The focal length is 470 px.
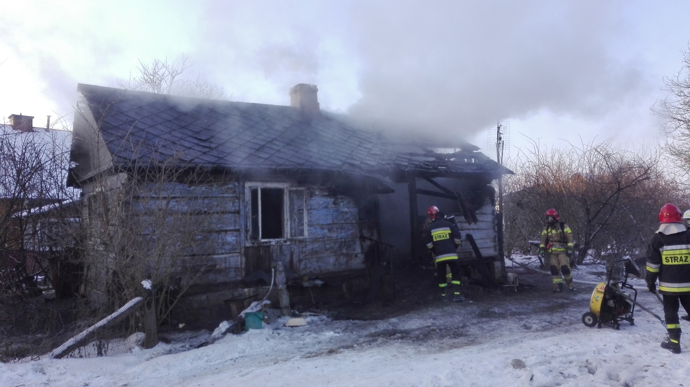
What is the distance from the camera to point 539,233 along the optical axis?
17.3 meters

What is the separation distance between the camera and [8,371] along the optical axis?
546cm

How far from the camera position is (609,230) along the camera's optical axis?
1512 centimetres

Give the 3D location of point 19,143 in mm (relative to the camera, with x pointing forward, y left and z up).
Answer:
(10336, 7097, 1098)

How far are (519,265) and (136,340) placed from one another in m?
11.4

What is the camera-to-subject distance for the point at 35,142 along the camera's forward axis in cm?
995

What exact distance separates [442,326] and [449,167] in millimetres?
4469

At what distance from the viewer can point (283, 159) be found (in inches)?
363

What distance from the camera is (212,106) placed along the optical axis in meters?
11.4

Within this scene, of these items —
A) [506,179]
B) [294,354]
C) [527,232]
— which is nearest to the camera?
[294,354]

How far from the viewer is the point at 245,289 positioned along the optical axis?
8750 millimetres

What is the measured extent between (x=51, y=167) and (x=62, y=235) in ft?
6.00

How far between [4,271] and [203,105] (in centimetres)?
525

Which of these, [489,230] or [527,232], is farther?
[527,232]

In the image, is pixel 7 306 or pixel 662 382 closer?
pixel 662 382

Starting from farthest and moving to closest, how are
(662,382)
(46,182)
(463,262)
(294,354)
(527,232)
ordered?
(527,232) > (463,262) > (46,182) > (294,354) > (662,382)

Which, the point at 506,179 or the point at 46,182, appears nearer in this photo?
the point at 46,182

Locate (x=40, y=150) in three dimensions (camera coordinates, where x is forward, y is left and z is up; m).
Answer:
(9.64, 6.20, 0.88)

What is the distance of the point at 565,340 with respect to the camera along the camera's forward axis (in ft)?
20.4

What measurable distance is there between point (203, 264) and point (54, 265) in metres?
3.67

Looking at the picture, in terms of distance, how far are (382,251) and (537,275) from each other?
228 inches

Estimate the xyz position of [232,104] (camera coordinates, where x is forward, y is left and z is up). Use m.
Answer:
(11.87, 2.83, 2.23)

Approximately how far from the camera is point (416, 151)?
11.6m
